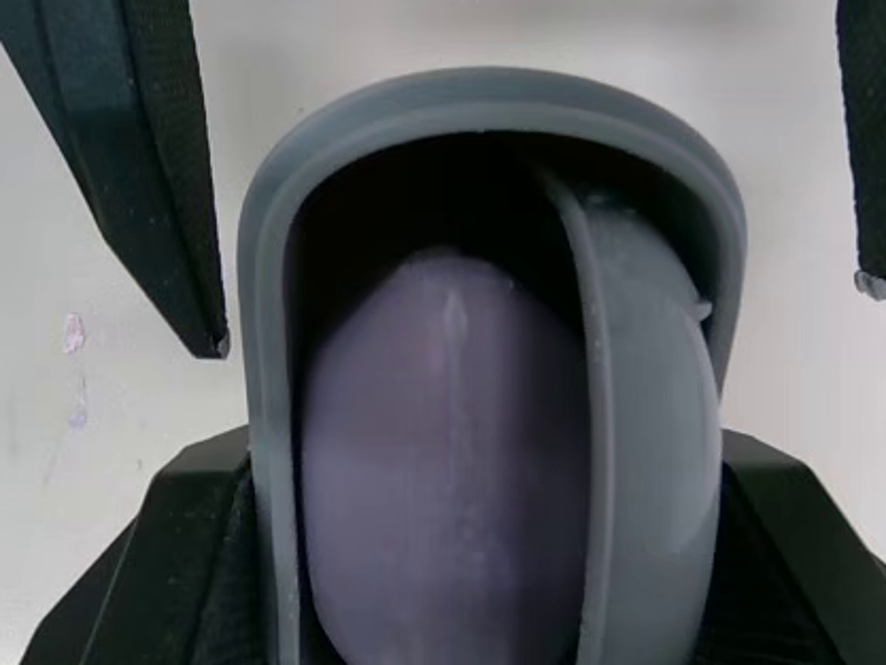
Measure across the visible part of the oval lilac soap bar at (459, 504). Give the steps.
Real size: about 2.3 cm
Opposite edges: (302, 504), (587, 504)
Size in the image = 587 - 302 = 285 px
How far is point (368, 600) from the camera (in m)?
0.065
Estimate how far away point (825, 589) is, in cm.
6.1
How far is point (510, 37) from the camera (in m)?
0.139
